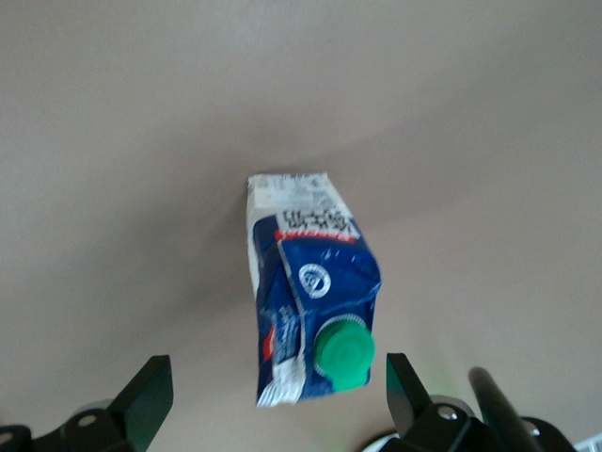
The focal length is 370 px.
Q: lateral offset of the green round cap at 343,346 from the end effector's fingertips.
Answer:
Roughly 3.1 cm right for the green round cap at 343,346.
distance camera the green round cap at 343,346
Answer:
Maybe 18.3 cm.
